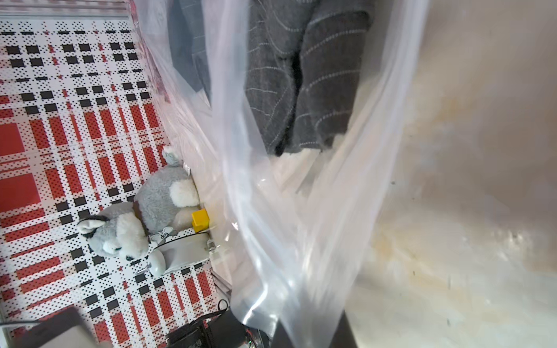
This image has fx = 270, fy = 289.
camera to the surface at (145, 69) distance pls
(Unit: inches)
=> Maybe 32 inches.
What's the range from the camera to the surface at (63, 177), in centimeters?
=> That's 71 centimeters.
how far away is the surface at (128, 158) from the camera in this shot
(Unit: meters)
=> The camera is 0.77 meters from the surface at (128, 158).
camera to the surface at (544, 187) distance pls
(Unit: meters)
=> Around 0.08 meters.
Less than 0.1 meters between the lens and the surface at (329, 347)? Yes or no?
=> Yes.
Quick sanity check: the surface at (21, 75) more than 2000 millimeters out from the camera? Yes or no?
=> No.
